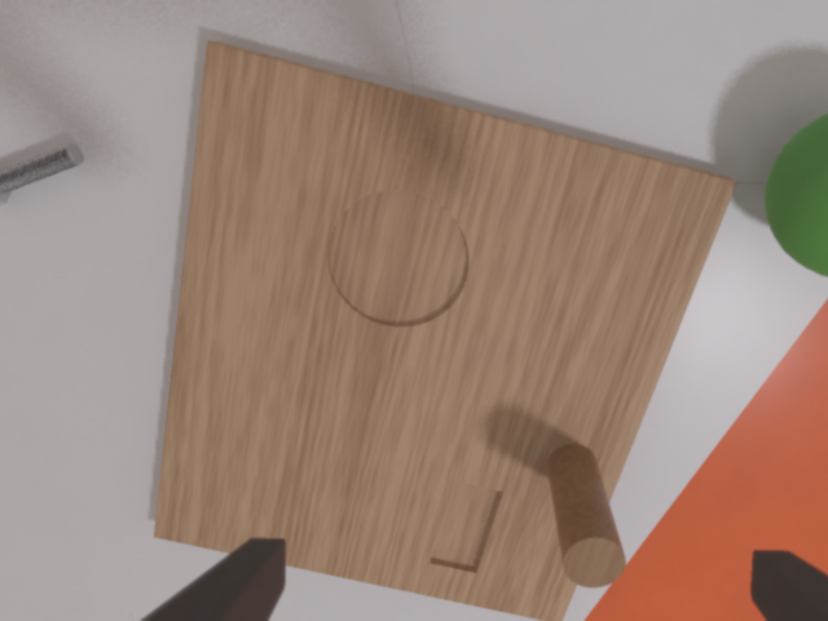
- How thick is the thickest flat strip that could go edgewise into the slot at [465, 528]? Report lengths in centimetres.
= 2
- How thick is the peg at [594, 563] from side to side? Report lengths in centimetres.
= 2
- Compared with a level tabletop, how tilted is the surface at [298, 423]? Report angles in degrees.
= 0
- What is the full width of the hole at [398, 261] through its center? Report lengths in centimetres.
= 5
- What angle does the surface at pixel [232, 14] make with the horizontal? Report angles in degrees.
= 0
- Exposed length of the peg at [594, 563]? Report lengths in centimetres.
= 6
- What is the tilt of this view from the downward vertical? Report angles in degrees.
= 21
